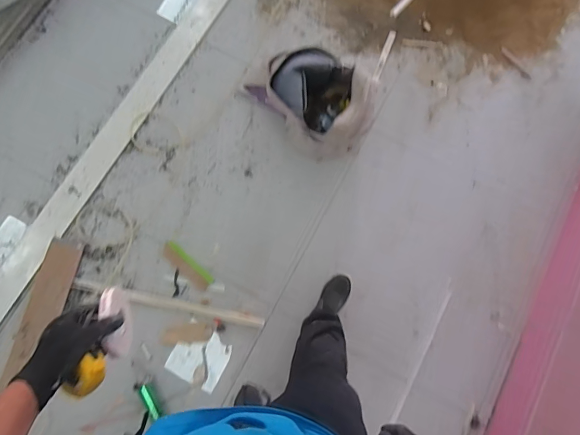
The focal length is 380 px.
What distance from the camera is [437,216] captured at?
1346mm

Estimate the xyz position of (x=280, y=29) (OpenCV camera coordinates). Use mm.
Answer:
(-37, -713, 1432)

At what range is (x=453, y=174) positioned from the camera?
4.518 ft

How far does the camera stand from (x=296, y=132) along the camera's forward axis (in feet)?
4.151

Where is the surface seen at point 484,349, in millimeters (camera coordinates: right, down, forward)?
(661, 449, 1278)

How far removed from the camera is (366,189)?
138.8 cm

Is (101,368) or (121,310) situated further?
(121,310)

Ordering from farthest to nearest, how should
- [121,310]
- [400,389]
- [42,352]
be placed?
[400,389] > [121,310] > [42,352]

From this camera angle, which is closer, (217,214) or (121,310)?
(121,310)

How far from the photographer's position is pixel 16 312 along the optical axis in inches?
48.48

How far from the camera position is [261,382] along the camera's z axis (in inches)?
48.79

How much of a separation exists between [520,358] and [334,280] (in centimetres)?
65.0

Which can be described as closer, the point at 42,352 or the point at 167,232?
the point at 42,352

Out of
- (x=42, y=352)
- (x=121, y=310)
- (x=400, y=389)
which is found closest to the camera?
(x=42, y=352)

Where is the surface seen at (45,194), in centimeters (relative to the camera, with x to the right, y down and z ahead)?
(-86.5, -8.2, 133.4)

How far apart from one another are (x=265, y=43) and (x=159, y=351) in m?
1.171

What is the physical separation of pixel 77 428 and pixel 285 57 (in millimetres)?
1346

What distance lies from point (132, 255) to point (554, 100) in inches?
63.27

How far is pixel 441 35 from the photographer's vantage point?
140.8 cm

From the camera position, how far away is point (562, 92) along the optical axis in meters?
1.361

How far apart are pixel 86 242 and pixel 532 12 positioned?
181.8cm

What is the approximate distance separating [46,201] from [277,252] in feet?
2.736

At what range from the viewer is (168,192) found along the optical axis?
136.6 centimetres
